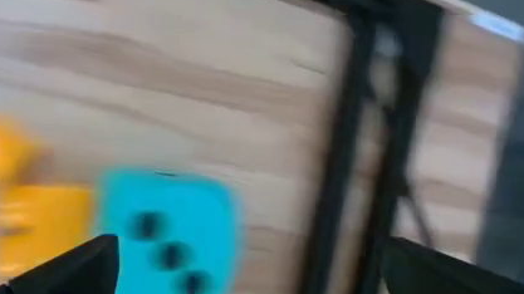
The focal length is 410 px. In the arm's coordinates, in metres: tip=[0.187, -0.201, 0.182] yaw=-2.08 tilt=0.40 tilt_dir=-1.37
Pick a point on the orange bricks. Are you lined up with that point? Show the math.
Orange bricks: at (19, 194)
Where the gripper would land: (168, 195)
Offset right in the image ≈ -0.081 m
Offset up in the image ≈ -0.003 m
Image right, in the arm's axes = (cos(yaw), sin(yaw)) = (cos(-2.08), sin(-2.08)) = (-0.487, -0.873)
Image up, in the arm's axes = (-sin(yaw), cos(yaw)) = (0.873, -0.487)
Move = offset right * image right + offset up * image up = -0.081 * (-0.487, -0.873) + (-0.003) * (0.873, -0.487) = (0.037, 0.072) m
New position = tip + move = (0.187, -0.201) + (0.037, 0.072) = (0.224, -0.129) m
Distance to move = sqrt(0.037^2 + 0.072^2) = 0.081 m
Lined up (within 0.02 m)? 0.081 >= 0.02, so no
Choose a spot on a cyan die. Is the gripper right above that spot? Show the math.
Cyan die: at (169, 244)
Where the gripper would land: (168, 195)
Offset right in the image ≈ 0.000 m
Offset up in the image ≈ -0.026 m
Image right, in the arm's axes = (cos(yaw), sin(yaw)) = (cos(-2.08), sin(-2.08)) = (-0.487, -0.873)
Image up, in the arm's axes = (-sin(yaw), cos(yaw)) = (0.873, -0.487)
Move = offset right * image right + offset up * image up = 0.000 * (-0.487, -0.873) + (-0.026) * (0.873, -0.487) = (-0.023, 0.013) m
New position = tip + move = (0.187, -0.201) + (-0.023, 0.013) = (0.164, -0.188) m
Distance to move = sqrt((-0.023)^2 + 0.013^2) = 0.026 m
Lined up (within 0.02 m)? 0.026 >= 0.02, so no
